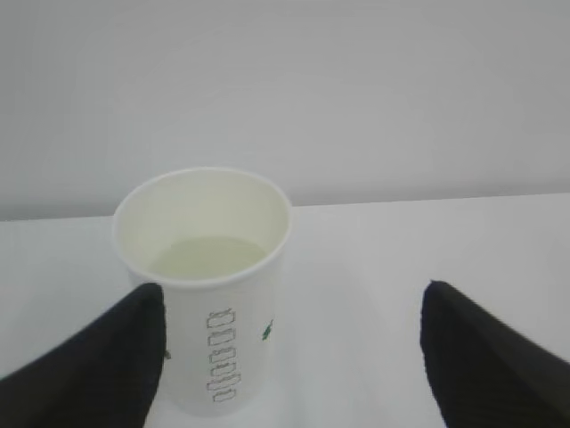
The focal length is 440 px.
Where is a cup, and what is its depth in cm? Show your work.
Location: (202, 216)
Endpoints: (172, 398), (211, 168)
Size in the image = sqrt((211 - 172)^2 + (398 - 168)^2) = 233 px
Physical size: about 12.9 cm
Depth = focal length * physical size / size in the image = 440 * 12.9 / 233 = 24.4 cm
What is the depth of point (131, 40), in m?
0.340
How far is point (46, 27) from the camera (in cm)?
32.7
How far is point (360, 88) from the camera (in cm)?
38.9
